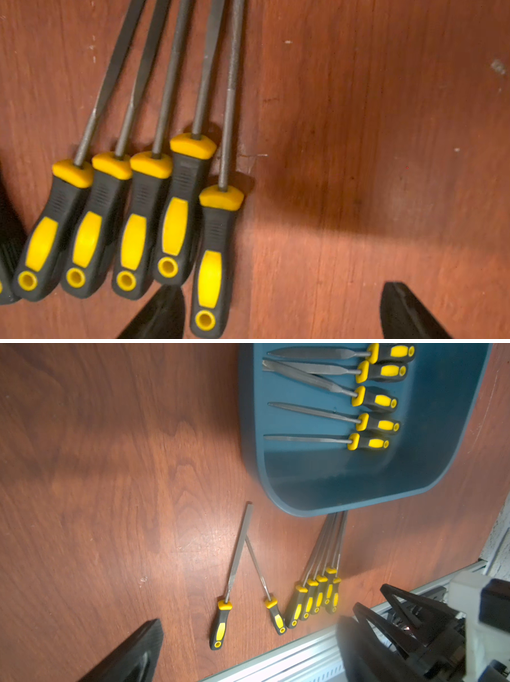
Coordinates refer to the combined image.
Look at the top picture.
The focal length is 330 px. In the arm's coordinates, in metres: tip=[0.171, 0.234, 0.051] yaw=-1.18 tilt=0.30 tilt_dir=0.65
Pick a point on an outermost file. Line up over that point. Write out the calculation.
Outermost file: at (211, 262)
Where the gripper would land: (298, 228)
Error right in the picture ≈ -0.034 m
Error up in the picture ≈ -0.010 m
Picture right, in the arm's axes = (cos(yaw), sin(yaw)) = (cos(-1.18), sin(-1.18)) = (0.381, -0.925)
Picture up, in the arm's axes = (-sin(yaw), cos(yaw)) = (0.925, 0.381)
Move = error right × picture right + error up × picture up = -0.034 × (0.381, -0.925) + (-0.010) × (0.925, 0.381) = (-0.022, 0.028) m
Goal = tip + move = (0.171, 0.234) + (-0.022, 0.028) = (0.149, 0.262) m
Distance to move = √((-0.022)² + 0.028²) = 0.036 m
Lined up before moving (within 0.02 m)? 0.036 ≥ 0.02, so no
